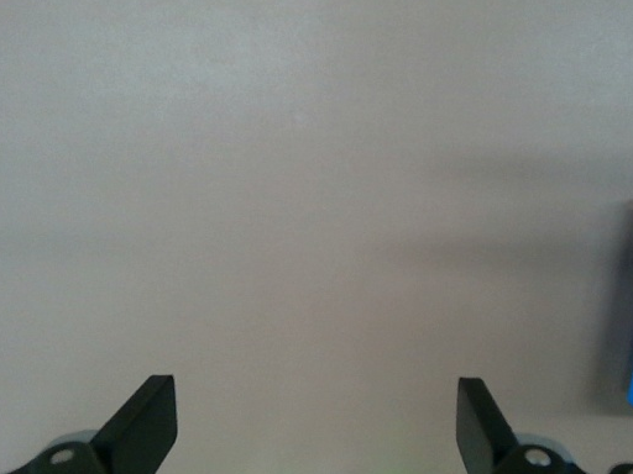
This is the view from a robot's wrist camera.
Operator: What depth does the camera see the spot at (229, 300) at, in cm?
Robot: About 61 centimeters
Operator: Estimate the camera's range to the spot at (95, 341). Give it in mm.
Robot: About 648 millimeters
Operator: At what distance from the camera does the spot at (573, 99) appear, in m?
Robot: About 0.49 meters
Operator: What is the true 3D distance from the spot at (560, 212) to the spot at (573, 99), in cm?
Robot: About 13 centimeters
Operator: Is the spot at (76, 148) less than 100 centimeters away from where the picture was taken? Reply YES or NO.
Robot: YES
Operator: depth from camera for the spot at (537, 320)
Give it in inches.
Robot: About 22 inches
